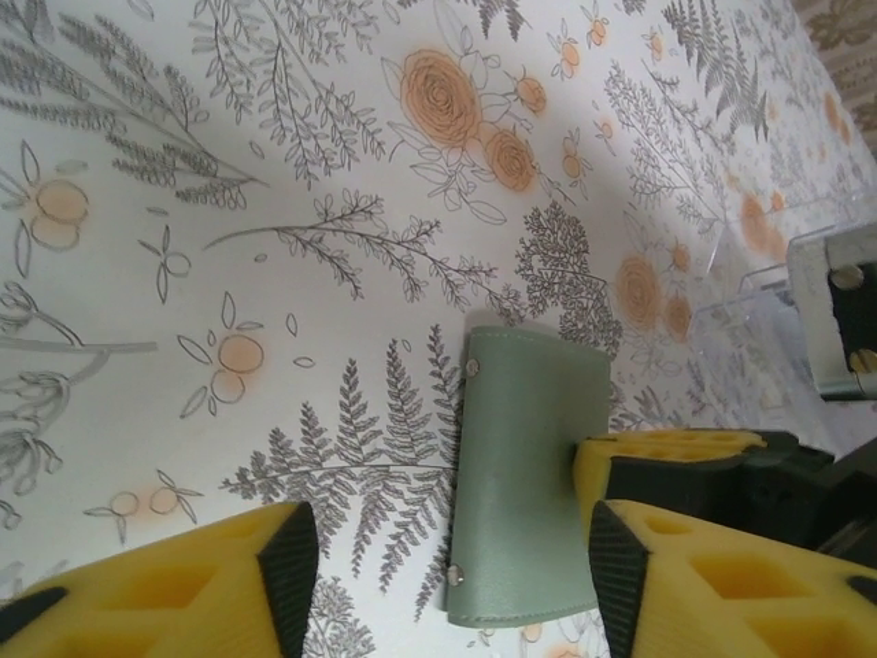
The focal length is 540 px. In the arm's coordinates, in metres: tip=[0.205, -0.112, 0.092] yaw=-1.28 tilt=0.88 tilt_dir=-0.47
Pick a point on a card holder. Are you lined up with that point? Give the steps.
Card holder: at (537, 390)
Going straight down, the gripper lands at: (274, 479)
Error right in the image ≈ 0.095 m
Error up in the image ≈ 0.026 m
Image right, in the arm's axes = (cos(yaw), sin(yaw)) = (cos(-1.28), sin(-1.28)) = (0.287, -0.958)
Image up, in the arm's axes = (-sin(yaw), cos(yaw)) = (0.958, 0.287)
Move = error right × image right + error up × image up = 0.095 × (0.287, -0.958) + 0.026 × (0.958, 0.287) = (0.052, -0.084) m
New position = tip + move = (0.205, -0.112) + (0.052, -0.084) = (0.257, -0.196) m
Length of the move = √(0.052² + (-0.084)²) = 0.099 m
Lined up (within 0.02 m)? 0.099 ≥ 0.02, so no
